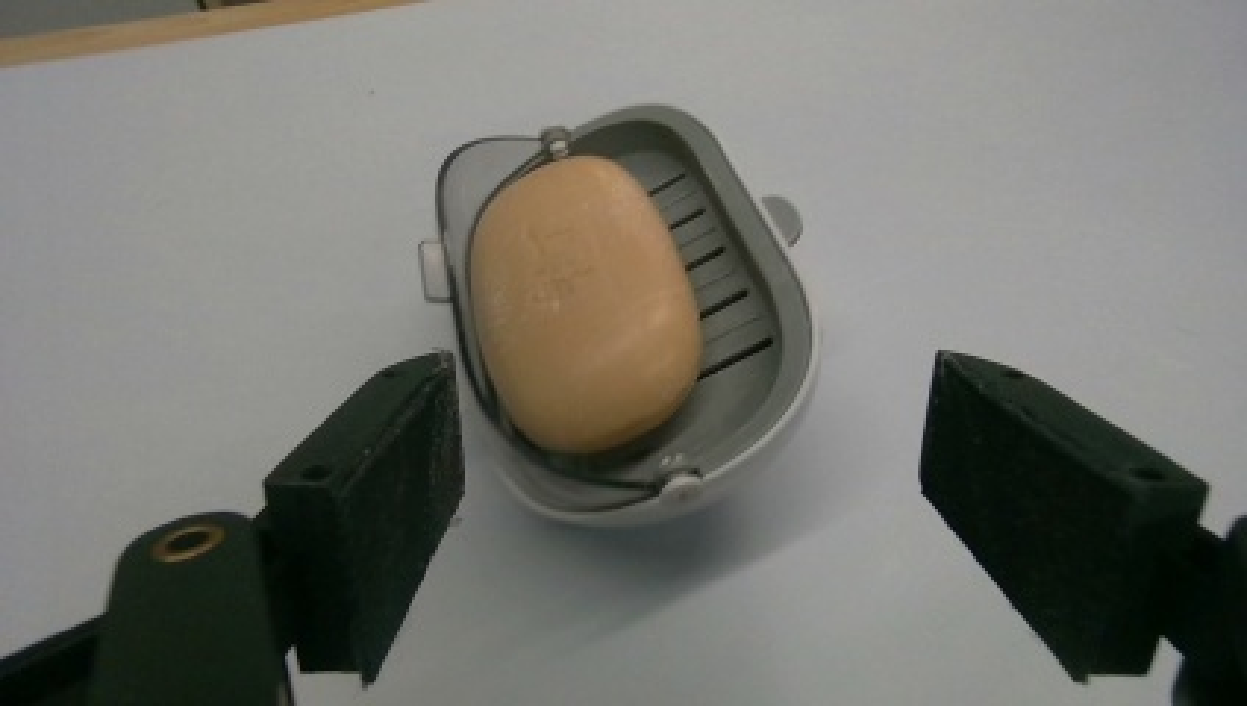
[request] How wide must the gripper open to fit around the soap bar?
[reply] 54 mm
